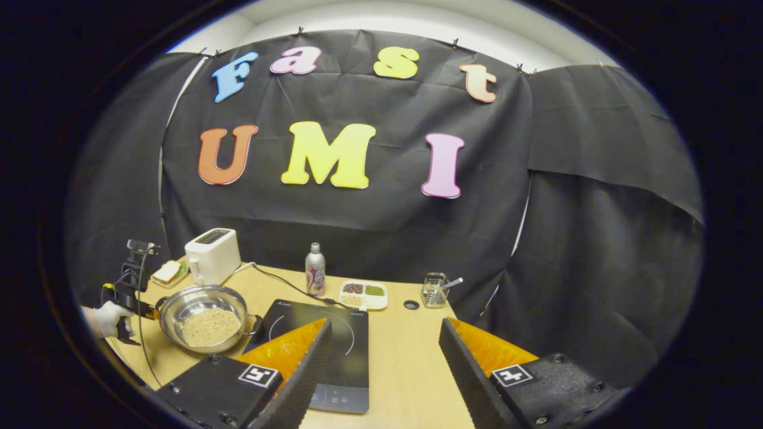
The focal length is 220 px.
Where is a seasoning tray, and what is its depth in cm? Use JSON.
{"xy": [363, 295], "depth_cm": 70.1}
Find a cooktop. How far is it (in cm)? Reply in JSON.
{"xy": [350, 323], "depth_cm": 51.2}
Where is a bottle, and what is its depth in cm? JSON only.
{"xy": [314, 269], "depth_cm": 63.6}
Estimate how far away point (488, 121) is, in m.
0.733
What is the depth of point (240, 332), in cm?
35.6
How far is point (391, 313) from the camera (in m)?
0.625
